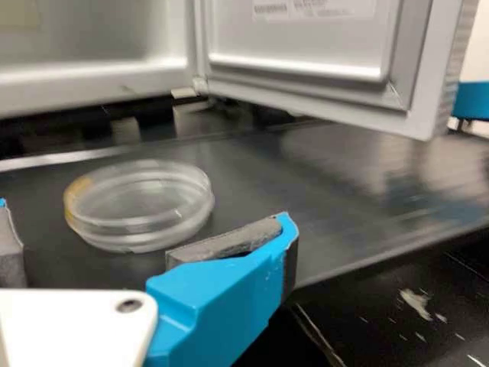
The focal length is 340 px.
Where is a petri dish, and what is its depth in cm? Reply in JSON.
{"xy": [138, 202], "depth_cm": 25.4}
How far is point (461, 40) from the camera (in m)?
0.24
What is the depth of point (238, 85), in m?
0.44
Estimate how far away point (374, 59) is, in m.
0.28
